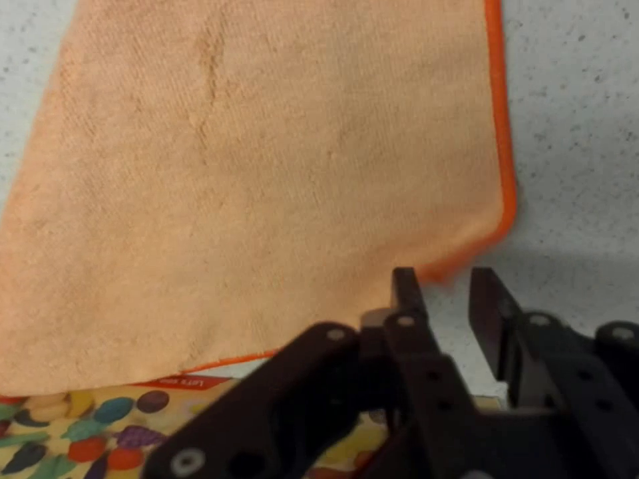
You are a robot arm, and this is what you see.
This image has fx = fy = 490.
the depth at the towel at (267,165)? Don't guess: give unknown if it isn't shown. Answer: 21.7 centimetres.
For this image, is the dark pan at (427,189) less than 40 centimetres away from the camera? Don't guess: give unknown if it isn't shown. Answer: unknown
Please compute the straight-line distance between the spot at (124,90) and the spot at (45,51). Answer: 3.5 centimetres.
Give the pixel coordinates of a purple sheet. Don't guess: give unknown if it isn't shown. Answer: unknown
